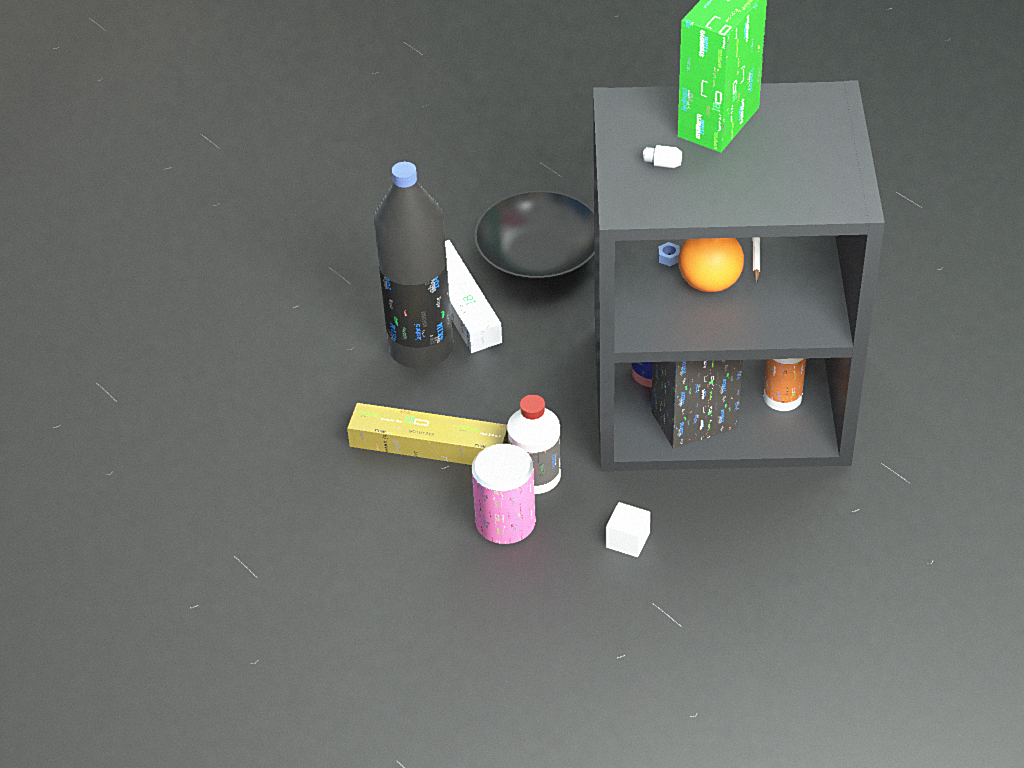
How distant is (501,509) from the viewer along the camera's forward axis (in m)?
2.417

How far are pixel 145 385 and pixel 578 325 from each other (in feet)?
1.922

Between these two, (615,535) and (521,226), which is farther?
(521,226)

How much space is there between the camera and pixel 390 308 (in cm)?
261.6

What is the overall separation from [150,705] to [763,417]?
33.39 inches

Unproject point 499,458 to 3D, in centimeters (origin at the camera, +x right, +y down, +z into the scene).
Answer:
(-1.5, 9.0, 242.1)

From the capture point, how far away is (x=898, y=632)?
2.360m

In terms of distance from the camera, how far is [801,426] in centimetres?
256.3

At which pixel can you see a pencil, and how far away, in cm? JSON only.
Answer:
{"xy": [756, 257], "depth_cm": 248.0}

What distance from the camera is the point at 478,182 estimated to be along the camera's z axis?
2.932m

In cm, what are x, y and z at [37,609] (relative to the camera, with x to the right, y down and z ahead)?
(-57.3, 27.2, 242.7)

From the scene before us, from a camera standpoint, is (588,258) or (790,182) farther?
(588,258)

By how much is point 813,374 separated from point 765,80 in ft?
2.080

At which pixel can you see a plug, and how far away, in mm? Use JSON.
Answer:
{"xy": [663, 156], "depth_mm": 2295}

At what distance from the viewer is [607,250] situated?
226.6cm

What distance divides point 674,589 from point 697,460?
0.637 ft

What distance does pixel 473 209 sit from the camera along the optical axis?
9.488ft

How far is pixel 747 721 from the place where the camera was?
2.284 metres
